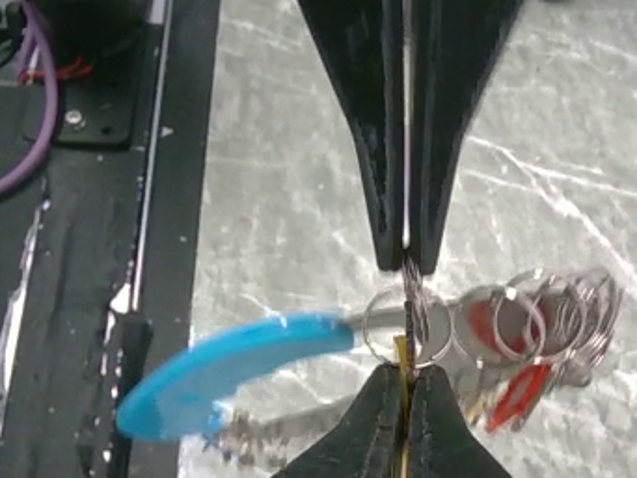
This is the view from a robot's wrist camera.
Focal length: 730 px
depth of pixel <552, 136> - 55.6 centimetres
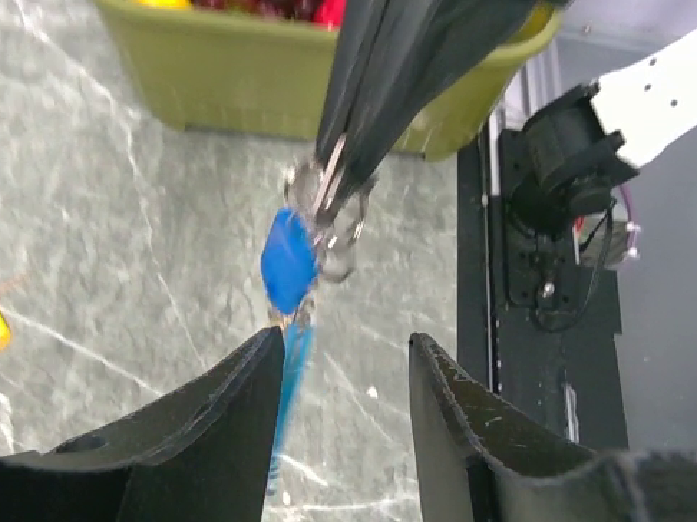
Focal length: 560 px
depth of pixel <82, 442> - 7.6 centimetres
